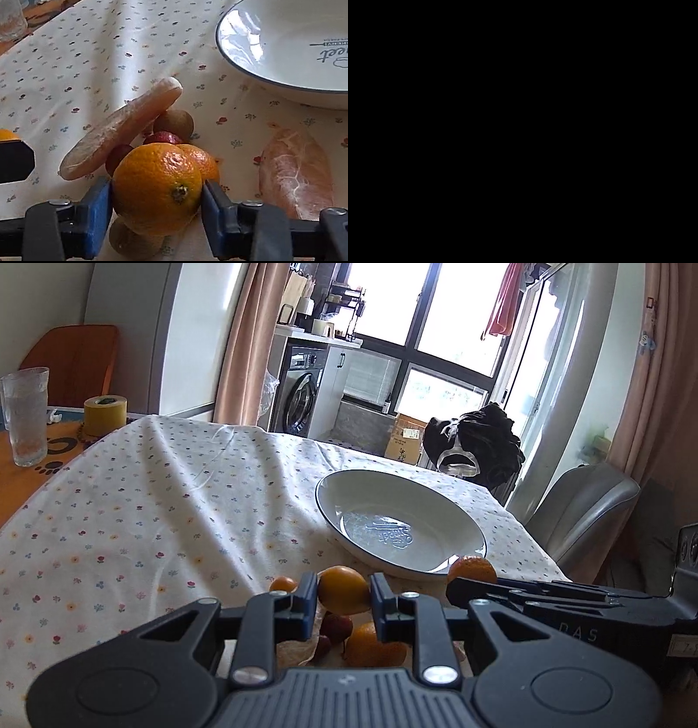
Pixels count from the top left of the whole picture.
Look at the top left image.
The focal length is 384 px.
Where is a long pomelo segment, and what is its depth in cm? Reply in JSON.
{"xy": [122, 135], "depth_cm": 23.1}
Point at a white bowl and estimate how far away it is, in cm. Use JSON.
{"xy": [230, 48], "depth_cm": 28.3}
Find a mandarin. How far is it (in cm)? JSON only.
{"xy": [157, 188], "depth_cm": 12.3}
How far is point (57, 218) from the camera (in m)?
0.087
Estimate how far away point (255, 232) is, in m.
0.081
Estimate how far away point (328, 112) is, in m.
0.241
